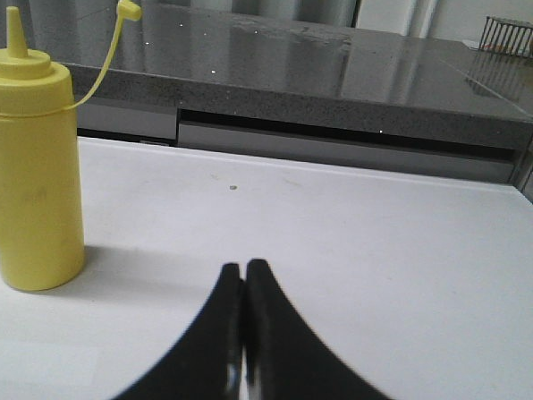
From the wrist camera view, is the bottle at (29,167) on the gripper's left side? yes
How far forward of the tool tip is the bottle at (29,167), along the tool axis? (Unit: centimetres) Close to 17.3 centimetres.
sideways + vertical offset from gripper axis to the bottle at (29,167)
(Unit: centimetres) Move 14.4 centimetres left and 2.6 centimetres down.
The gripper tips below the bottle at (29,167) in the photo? Yes.
